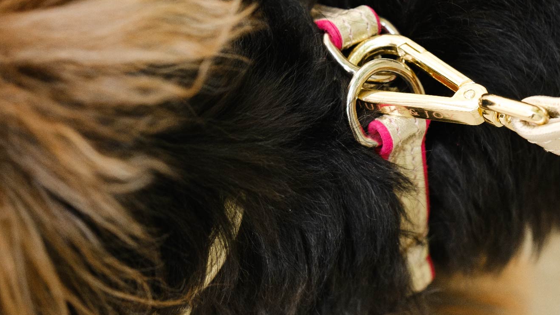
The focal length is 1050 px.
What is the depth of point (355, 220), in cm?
32.2
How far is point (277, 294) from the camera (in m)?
0.320
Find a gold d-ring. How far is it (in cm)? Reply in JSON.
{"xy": [361, 83], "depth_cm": 30.9}
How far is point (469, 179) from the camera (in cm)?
34.3
